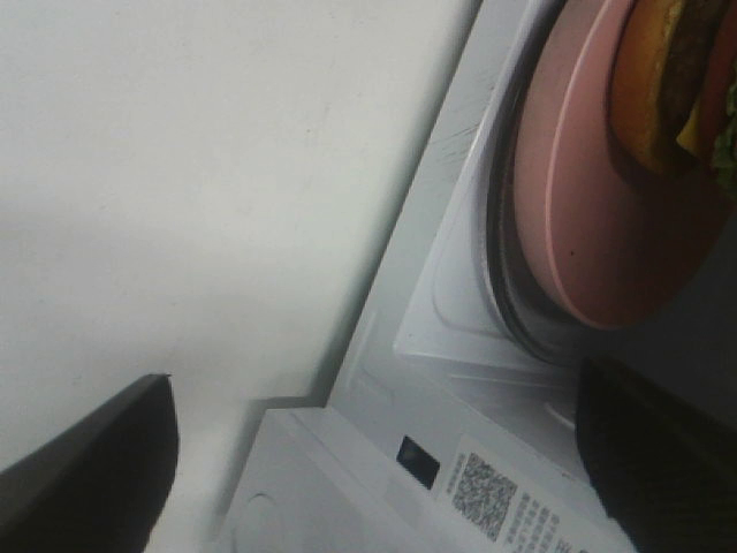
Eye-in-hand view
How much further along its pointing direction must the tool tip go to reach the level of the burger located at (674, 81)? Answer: around 177 mm
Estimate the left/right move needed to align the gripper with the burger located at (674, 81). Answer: 145 mm to the right
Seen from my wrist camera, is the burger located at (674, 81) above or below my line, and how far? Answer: 52 mm up
